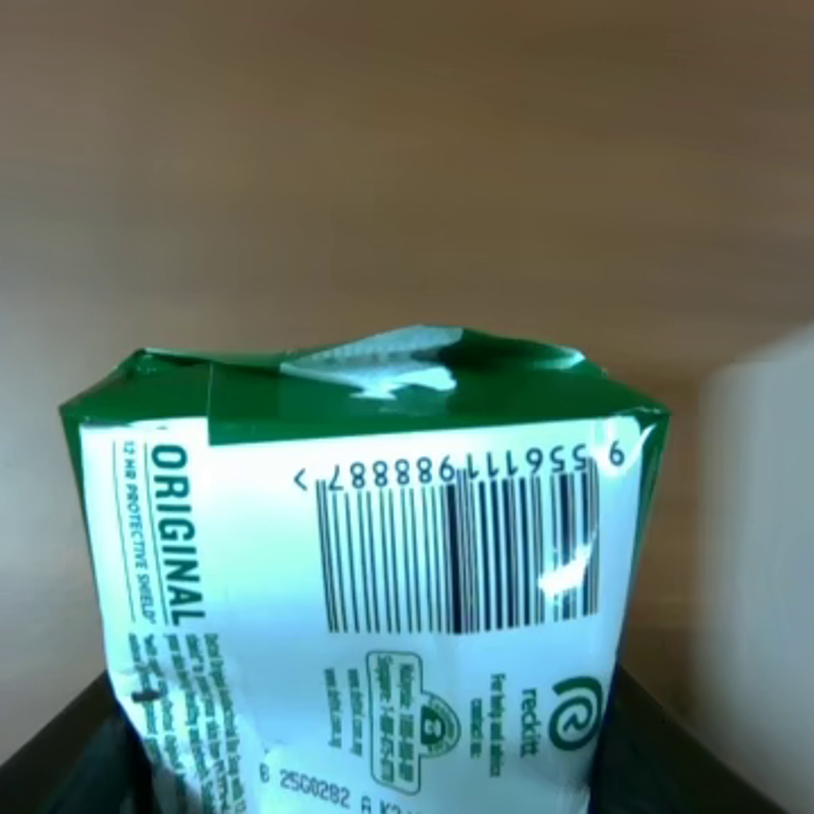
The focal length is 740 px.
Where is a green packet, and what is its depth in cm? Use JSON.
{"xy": [365, 500], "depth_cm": 6.2}
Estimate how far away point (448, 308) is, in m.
0.34
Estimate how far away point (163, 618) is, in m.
0.07
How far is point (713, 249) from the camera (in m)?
0.37
